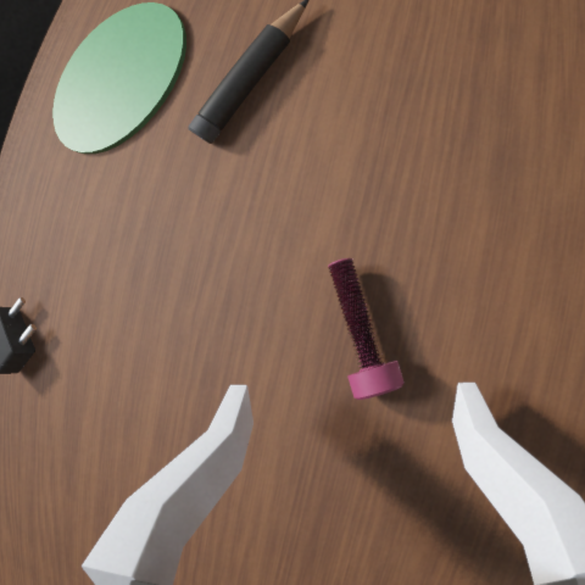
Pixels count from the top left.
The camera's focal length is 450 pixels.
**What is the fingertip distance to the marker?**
The marker is 14.7 cm away.

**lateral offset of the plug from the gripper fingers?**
About 18.8 cm left, I think.

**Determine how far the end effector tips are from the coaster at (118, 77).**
Something like 21.5 cm.

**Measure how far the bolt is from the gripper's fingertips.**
About 3.2 cm straight-line.

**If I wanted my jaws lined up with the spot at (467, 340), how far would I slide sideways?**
That's 4.3 cm right.

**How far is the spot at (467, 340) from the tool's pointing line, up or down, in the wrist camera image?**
The spot at (467, 340) is 1.5 cm up.

